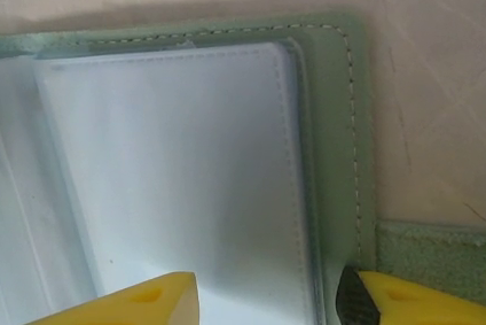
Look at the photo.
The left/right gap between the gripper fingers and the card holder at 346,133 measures 0.013 metres right.
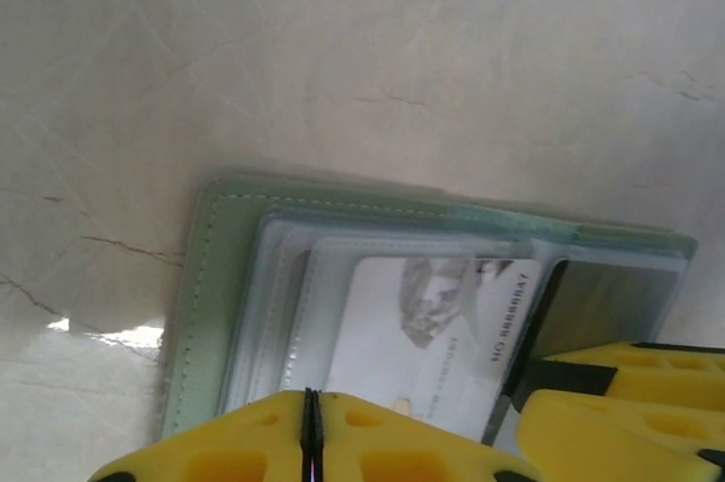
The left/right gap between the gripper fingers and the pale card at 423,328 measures 0.026 metres right.
